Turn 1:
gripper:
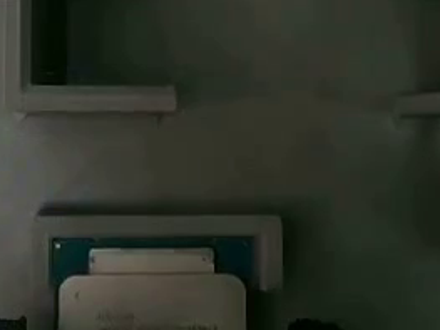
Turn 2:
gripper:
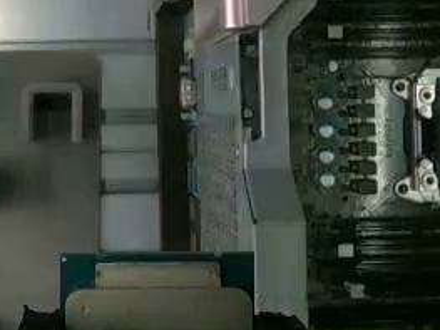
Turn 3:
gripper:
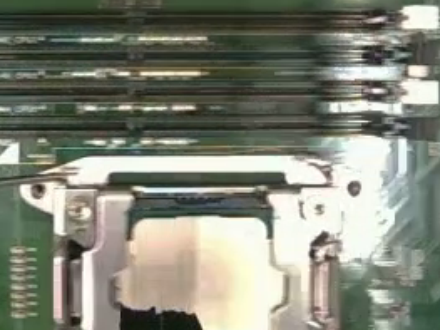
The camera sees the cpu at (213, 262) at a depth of 19.9 cm.
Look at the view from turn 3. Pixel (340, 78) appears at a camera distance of 20.3 cm.
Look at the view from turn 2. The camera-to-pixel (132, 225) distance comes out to 38.0 cm.
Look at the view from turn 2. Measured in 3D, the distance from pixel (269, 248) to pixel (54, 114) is 17.8 cm.
